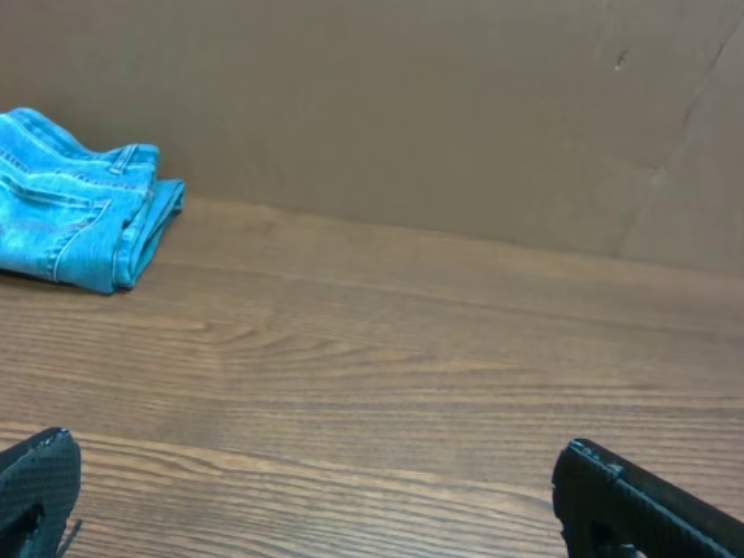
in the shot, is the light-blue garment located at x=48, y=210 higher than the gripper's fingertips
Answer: Yes.
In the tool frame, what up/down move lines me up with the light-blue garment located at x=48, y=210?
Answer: 2.7 in down.
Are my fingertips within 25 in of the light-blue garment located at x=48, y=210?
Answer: Yes.
